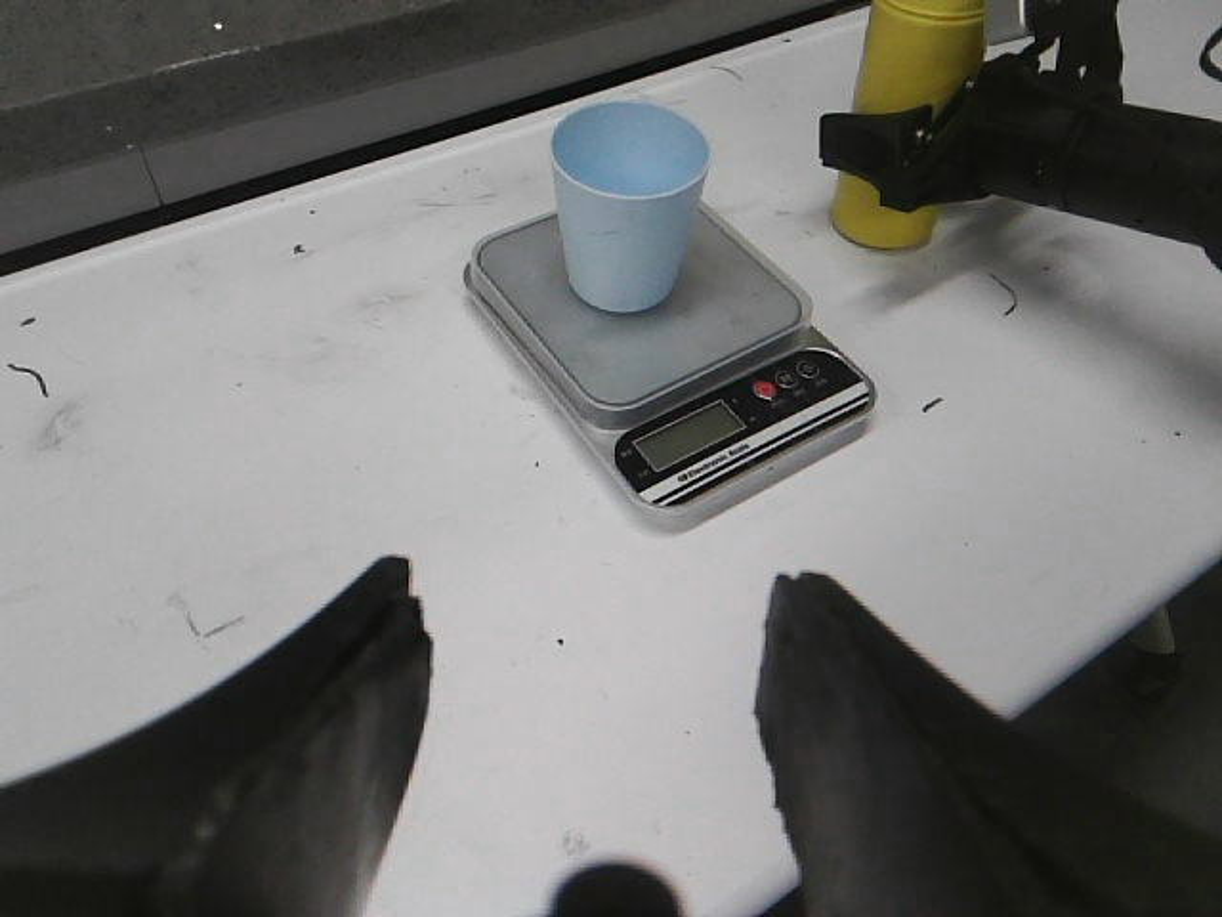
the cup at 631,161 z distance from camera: 18.4 inches
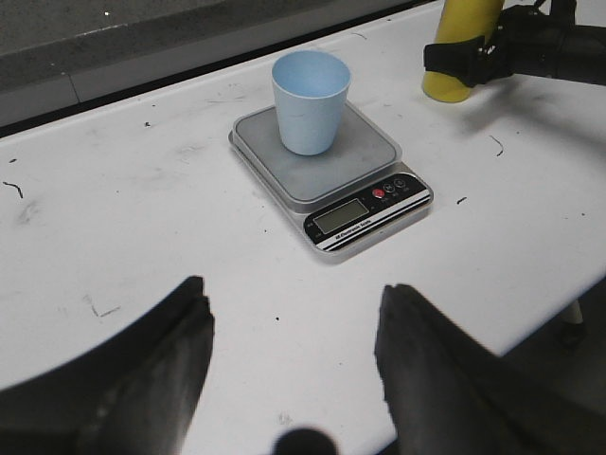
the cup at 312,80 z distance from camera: 18.4 inches
